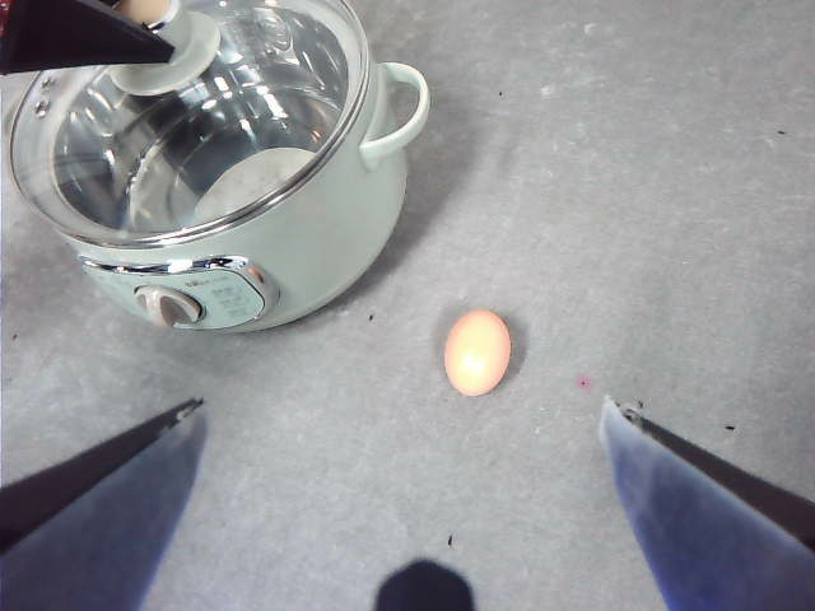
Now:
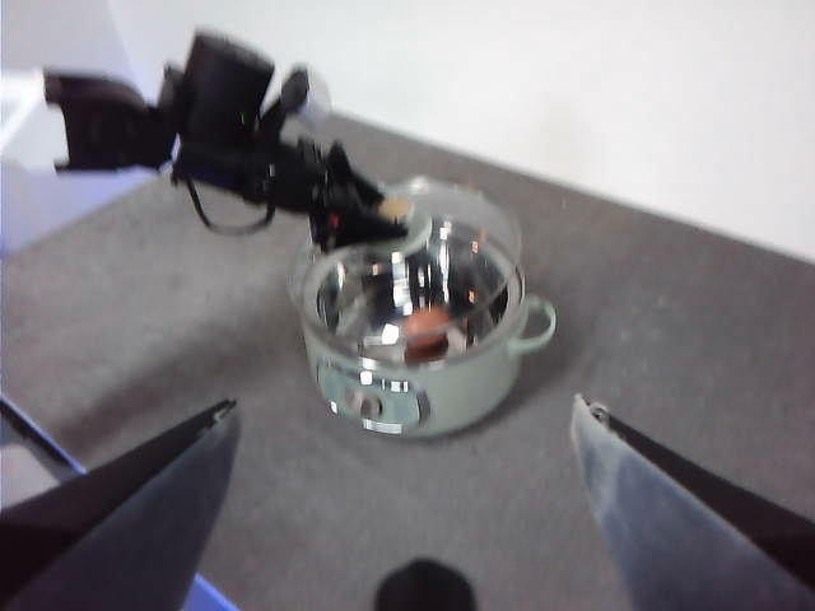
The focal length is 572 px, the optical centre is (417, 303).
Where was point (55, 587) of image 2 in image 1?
on the gripper
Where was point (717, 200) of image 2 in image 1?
out of view
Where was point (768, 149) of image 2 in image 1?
out of view
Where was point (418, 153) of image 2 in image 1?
out of view
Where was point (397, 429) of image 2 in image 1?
[243, 324]
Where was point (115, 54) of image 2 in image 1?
out of view
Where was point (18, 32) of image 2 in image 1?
out of view
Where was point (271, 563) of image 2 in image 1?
hidden
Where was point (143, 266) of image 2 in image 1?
out of view
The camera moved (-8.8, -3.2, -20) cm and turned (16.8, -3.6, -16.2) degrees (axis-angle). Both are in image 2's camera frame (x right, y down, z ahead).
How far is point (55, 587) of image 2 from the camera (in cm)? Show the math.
In image 1: it moves with the camera, so can't triangulate
Depth by eye ≈ 7.1 cm
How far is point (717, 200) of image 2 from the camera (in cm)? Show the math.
In image 1: out of view, so can't triangulate
Depth by eye ≈ 82.8 cm
